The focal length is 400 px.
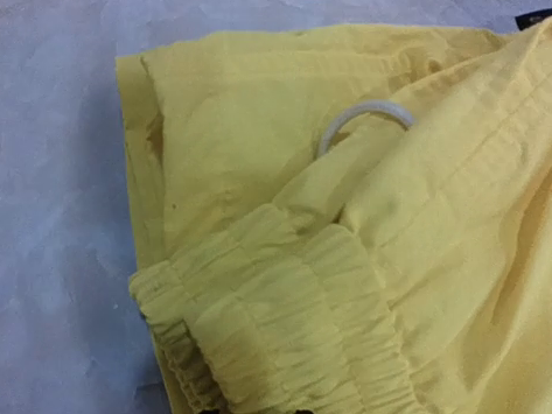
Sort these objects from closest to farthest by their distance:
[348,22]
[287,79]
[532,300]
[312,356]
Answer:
[312,356] < [532,300] < [287,79] < [348,22]

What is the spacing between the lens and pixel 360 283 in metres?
0.098

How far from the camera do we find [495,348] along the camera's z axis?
0.105m

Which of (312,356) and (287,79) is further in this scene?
(287,79)

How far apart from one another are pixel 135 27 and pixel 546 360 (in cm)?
21.5

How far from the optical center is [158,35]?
0.541 ft

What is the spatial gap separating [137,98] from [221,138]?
3.5 cm

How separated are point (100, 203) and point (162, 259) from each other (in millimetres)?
43

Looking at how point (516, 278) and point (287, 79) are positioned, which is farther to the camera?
point (287, 79)

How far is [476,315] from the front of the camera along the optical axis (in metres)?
0.109

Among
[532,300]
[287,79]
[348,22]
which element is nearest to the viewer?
[532,300]

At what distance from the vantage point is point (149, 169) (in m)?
0.122

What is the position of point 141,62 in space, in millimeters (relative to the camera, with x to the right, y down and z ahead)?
(-47, -52, 129)

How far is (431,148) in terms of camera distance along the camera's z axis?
0.115 metres

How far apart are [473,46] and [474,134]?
88 mm

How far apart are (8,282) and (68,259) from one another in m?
0.026

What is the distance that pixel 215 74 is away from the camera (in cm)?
12.9

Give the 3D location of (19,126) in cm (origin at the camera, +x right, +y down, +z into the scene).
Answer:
(-10.7, -3.5, 14.1)

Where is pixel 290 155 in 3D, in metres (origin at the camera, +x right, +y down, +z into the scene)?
(0.005, -0.017, 0.134)

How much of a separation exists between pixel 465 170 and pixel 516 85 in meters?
0.048

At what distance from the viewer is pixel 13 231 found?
0.127 metres

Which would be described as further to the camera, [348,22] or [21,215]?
[348,22]

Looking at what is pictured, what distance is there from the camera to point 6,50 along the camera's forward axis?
0.151 metres
